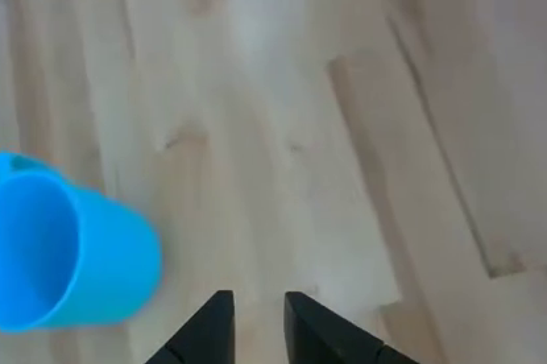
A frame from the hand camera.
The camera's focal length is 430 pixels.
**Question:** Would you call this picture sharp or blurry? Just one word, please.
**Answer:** Blurry

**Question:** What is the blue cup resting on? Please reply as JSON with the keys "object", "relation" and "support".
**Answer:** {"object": "blue cup", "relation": "on", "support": "light wooden surface"}

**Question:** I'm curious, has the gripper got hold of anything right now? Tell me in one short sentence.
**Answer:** No, there is nothing between the gripper's black fingers.

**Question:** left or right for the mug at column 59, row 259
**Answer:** left

